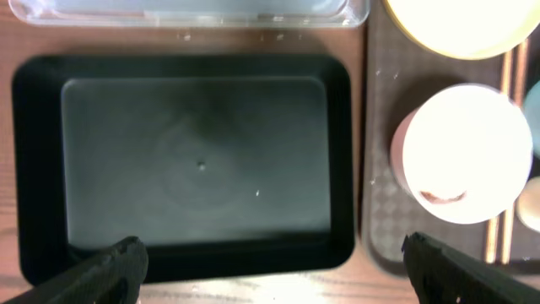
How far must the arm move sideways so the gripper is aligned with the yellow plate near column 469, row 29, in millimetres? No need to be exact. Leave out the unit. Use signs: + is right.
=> 206
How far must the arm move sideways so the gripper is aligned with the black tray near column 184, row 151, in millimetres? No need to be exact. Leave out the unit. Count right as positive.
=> -82
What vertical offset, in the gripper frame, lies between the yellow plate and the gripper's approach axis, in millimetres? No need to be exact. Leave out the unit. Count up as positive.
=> 63
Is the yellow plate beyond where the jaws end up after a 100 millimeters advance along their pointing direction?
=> yes
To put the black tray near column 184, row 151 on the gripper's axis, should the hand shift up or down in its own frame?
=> down
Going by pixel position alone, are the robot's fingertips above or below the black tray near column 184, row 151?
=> below
